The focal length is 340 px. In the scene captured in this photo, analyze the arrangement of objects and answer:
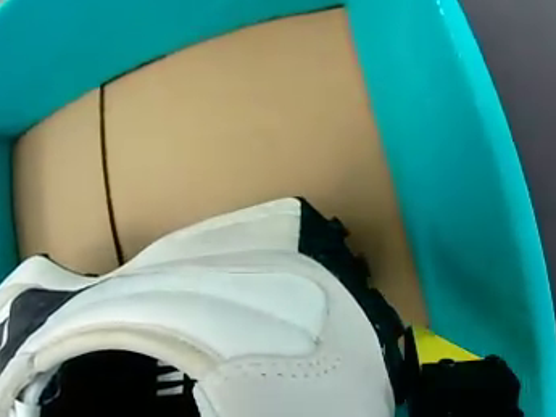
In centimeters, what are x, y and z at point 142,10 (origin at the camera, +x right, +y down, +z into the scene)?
(-9.9, -12.4, 18.4)

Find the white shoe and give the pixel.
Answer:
(244,338)

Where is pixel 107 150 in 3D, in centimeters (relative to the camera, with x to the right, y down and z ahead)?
(-14.2, -4.4, 24.8)

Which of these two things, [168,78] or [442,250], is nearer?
[442,250]

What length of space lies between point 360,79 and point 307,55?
43mm

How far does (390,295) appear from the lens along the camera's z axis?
20.5 centimetres

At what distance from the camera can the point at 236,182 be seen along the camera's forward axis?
22.7 cm

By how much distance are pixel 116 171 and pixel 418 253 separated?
226 millimetres

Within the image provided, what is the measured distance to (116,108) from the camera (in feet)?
0.816

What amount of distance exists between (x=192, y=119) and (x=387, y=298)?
0.182 meters

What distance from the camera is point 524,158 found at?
0.200 m

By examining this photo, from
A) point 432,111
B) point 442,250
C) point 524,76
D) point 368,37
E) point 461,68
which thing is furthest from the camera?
point 524,76

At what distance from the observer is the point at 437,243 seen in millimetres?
150

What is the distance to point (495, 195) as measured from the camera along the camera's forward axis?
82 mm

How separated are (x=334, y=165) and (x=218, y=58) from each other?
12.0cm

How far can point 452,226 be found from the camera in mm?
124

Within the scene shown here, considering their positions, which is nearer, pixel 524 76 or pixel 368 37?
pixel 368 37

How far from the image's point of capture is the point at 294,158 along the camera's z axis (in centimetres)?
22.1
